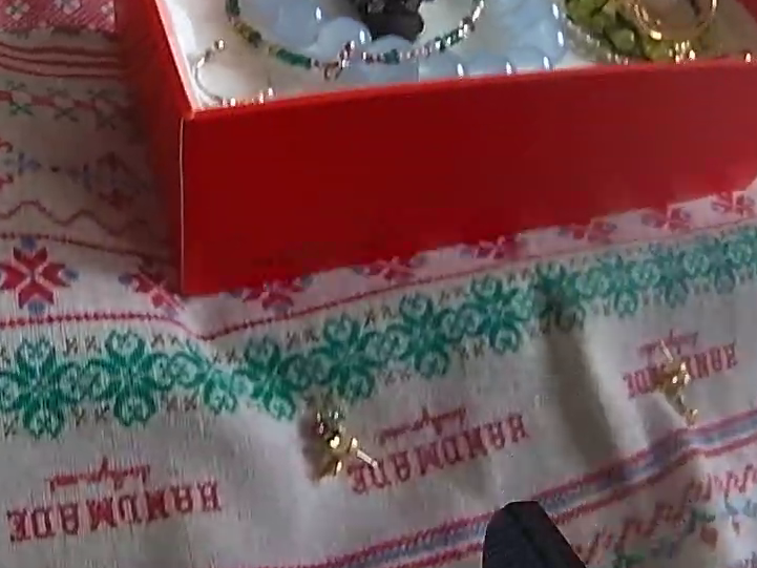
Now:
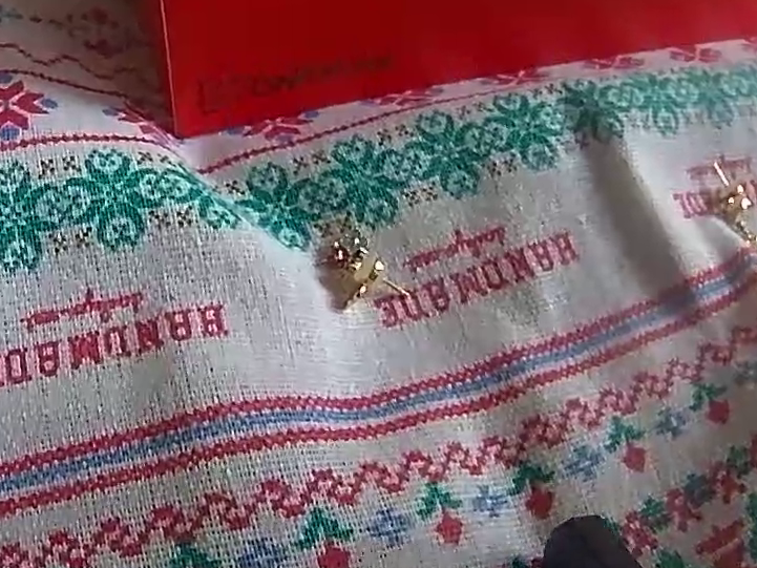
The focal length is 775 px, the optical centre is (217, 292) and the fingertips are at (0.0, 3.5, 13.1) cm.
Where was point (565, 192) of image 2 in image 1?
[524, 375]
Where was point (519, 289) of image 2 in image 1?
[471, 465]
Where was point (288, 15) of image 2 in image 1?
[294, 212]
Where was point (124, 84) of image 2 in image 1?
[135, 239]
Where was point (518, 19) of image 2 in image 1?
[505, 197]
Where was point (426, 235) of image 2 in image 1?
[396, 412]
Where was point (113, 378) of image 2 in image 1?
[126, 541]
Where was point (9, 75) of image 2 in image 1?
[34, 240]
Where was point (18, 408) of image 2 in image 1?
[43, 561]
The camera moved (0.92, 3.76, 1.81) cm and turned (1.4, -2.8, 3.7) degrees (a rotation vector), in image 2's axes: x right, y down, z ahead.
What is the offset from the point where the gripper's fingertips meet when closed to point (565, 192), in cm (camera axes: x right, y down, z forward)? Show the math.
Same point in image 1: (524, 375)
Lens distortion: large, but it has little effect on this depth
Corrected for the turn = (524, 375) rotated by (-1.4, 2.8, -3.7) degrees = (575, 374)
Parallax in y = 374 - 192 = 182 px
Pixels from centre = 374 - 292 = 82 px
Depth = (focal length * move down - pixels from centre * move ahead) / parallax = (775 * 3.76 - 82 * 1.81) / 182 = (2914 - 148.42) / 182 = 2765.58 / 182 = 15.2 cm
Right of the camera ~ 7.4 cm
Down from the camera ~ -2.1 cm
From the fingertips = (right, down, depth) - fingertips = (7.4, -2.1, 15.2) - (0.0, 3.5, 13.1) = (7.4, -5.6, 2.1) cm
Would the fingertips close on that exact spot? no
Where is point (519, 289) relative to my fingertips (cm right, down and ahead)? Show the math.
Same point in image 1: (471, 465)
Lens distortion: large, but it has little effect on this depth
Corrected for the turn = (471, 465) rotated by (-1.4, 2.8, -3.7) degrees = (527, 470)
Parallax in y = 470 - 289 = 181 px
Pixels from centre = 470 - 292 = 178 px
Depth = (focal length * move down - pixels from centre * move ahead) / parallax = (775 * 3.76 - 178 * 1.81) / 181 = (2914 - 322.18) / 181 = 2591.82 / 181 = 14.3 cm
Right of the camera ~ 5.9 cm
Down from the camera ~ -0.1 cm
From the fingertips = (right, down, depth) - fingertips = (5.9, -0.1, 14.3) - (0.0, 3.5, 13.1) = (5.9, -3.6, 1.2) cm
Would the fingertips close on that exact spot? no
